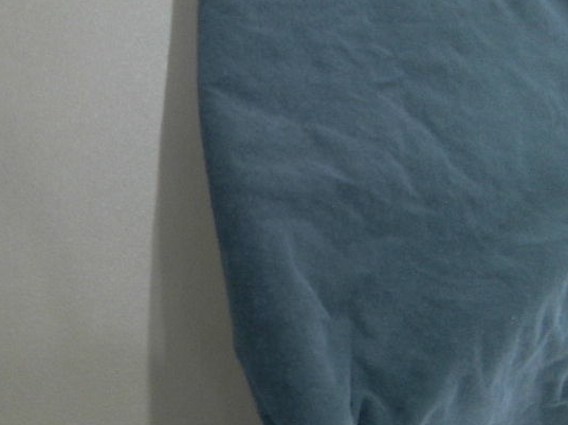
Is the cloth at x=408, y=220 nearer to the point the photo was taken from than the spot at pixel x=4, y=207?
a: No
b: Yes
-> a
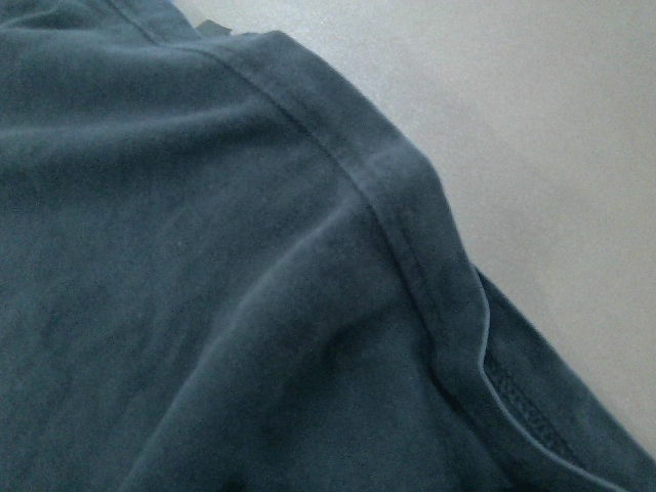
Is the spot at pixel x=524, y=157 nearer to the point the photo was taken from than the spot at pixel x=157, y=21?
a: Yes
b: No
-> a
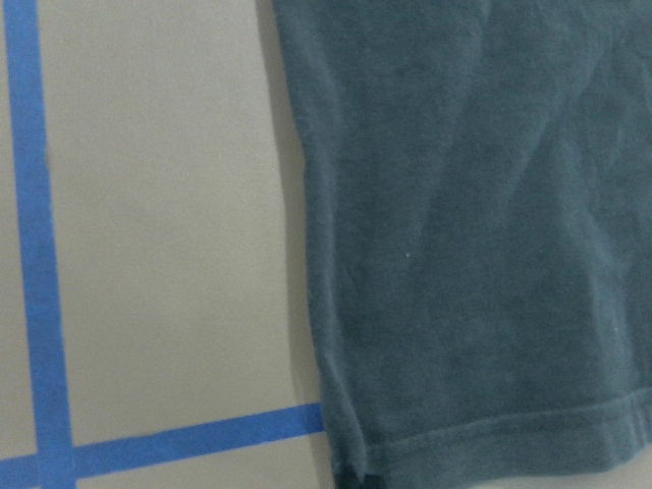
Is the spot at pixel x=194, y=349 nearer to the point the photo was taken from than the spot at pixel x=556, y=316?
a: No
b: Yes
-> b
